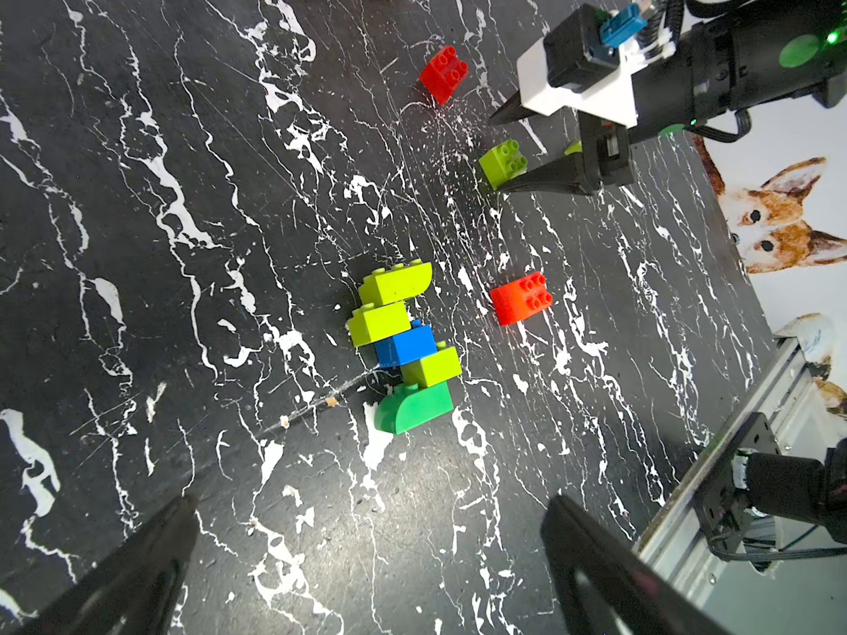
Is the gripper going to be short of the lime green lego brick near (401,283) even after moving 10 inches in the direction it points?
Nope.
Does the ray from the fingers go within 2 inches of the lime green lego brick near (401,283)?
Yep.
